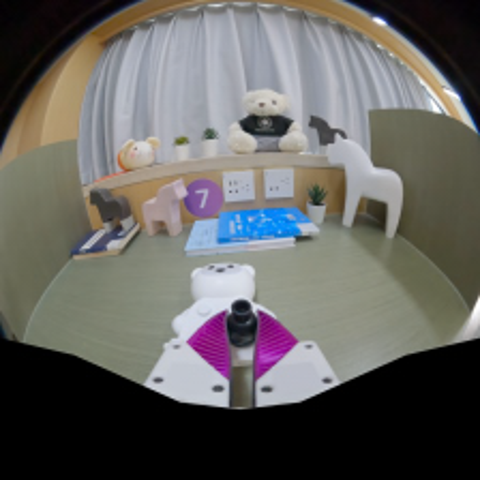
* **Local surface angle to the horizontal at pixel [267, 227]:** 1°
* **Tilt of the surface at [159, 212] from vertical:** 1°
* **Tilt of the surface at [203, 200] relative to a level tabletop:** 88°
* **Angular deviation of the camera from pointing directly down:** 62°
